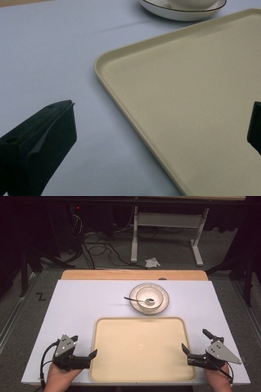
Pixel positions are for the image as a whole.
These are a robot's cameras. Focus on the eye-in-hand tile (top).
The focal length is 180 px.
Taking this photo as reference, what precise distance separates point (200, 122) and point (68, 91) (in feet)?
0.482

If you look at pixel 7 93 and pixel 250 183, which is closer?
pixel 250 183

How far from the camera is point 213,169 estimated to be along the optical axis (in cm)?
14.5

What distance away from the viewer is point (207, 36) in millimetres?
286

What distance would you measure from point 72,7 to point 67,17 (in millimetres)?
43

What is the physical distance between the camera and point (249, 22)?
0.328 metres

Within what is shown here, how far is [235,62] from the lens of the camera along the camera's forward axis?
0.243 m

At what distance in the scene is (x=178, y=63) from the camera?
0.782 feet

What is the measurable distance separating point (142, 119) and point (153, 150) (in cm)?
3.9

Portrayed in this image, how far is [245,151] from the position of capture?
155mm

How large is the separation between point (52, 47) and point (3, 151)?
23.4 centimetres

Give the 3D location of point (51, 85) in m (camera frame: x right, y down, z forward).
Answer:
(-0.090, -0.015, 0.212)

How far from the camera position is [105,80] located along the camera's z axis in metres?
0.212

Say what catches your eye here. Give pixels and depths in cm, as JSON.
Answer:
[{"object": "tray", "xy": [199, 89], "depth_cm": 20.7}]

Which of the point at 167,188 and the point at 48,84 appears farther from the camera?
the point at 48,84

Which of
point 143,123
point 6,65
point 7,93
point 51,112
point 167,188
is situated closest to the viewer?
point 51,112

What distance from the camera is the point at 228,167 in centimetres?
14.6

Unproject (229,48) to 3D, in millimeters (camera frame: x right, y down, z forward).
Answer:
(156, -78, 266)
